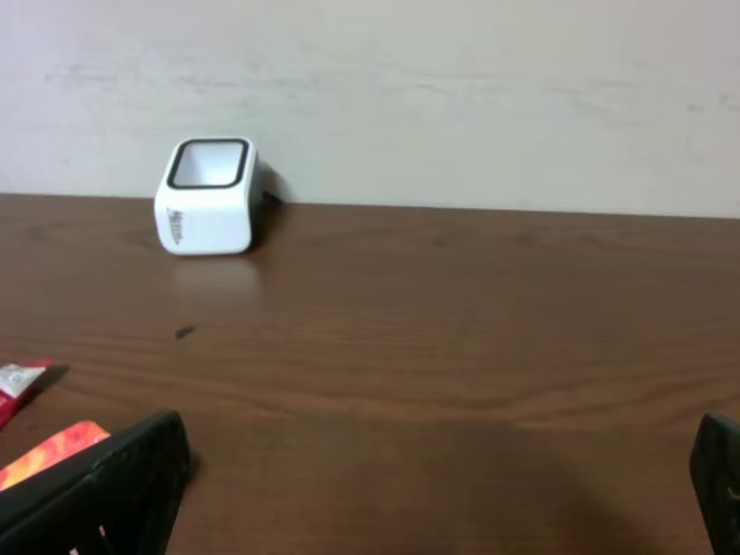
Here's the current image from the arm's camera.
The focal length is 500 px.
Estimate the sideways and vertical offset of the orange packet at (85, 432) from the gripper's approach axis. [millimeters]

Shift 189 mm left and 117 mm down.

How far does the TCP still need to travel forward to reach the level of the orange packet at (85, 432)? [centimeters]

Approx. 13 cm.

